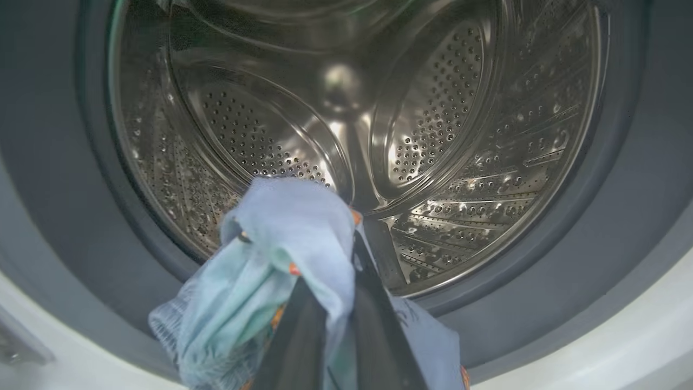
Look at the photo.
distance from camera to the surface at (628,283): 13 cm
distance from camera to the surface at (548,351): 16 cm
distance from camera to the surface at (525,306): 18 cm
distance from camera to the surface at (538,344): 16 cm
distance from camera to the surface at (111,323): 12 cm
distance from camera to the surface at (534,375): 16 cm
